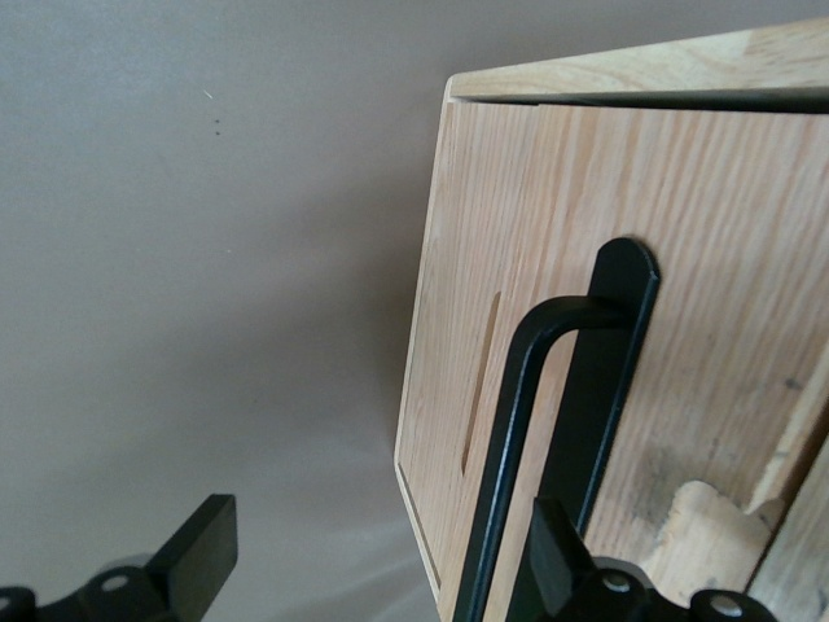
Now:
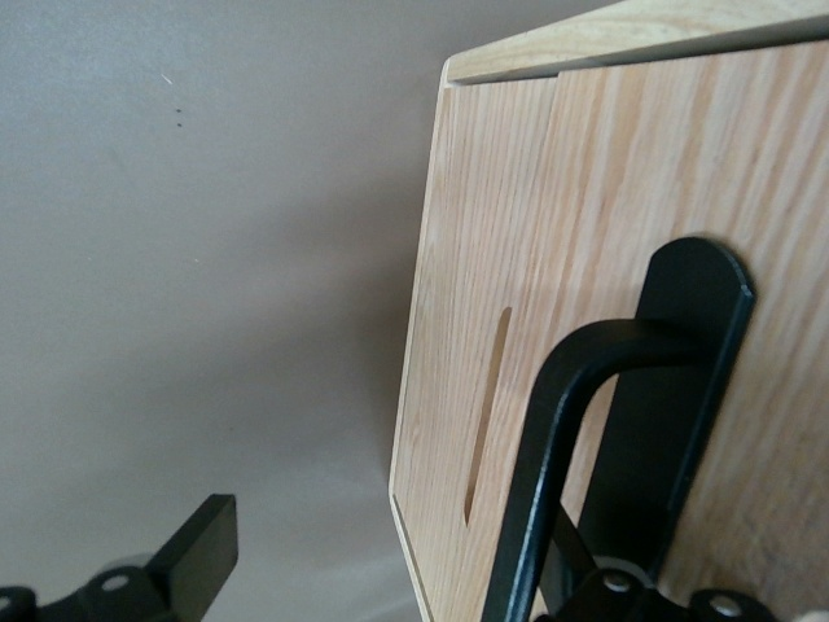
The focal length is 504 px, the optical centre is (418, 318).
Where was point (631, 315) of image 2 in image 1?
[585, 293]
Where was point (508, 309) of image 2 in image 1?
[498, 293]
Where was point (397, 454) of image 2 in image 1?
[402, 426]
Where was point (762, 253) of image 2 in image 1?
[664, 249]
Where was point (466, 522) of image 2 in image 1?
[463, 474]
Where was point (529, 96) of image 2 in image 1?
[517, 119]
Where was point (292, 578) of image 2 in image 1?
[306, 538]
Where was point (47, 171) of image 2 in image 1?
[105, 173]
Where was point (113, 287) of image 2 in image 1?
[157, 273]
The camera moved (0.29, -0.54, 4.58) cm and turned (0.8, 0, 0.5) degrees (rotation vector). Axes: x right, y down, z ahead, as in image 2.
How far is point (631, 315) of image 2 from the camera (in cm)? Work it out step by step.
Same point in image 1: (585, 293)
Lens distortion: small
With the camera's turn undone = (585, 293) rotated by (-0.8, 0, -0.5) degrees = (585, 299)
Shift in x = 585 - 631 = -46 px
Pixels from centre = 585 - 418 = 167 px
Depth = (focal length * move right - pixels from centre * move ahead) / shift = (504 * 0.29 - 167 * 4.58) / (-46) = (146.16 - 764.86) / (-46) = -618.7 / (-46) = 13.5 cm
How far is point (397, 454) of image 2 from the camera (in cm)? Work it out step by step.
Same point in image 1: (402, 426)
Lens distortion: small
With the camera's turn undone = (402, 426) rotated by (-0.8, 0, -0.5) degrees = (403, 434)
Shift in y = 434 - 454 = -20 px
Pixels from centre = 434 - 318 = 116 px
Depth = (focal length * move down - pixels from centre * move ahead) / shift = (504 * (-0.54) - 116 * 4.58) / (-20) = (-272.16 - 531.28) / (-20) = -803.44 / (-20) = 40.2 cm
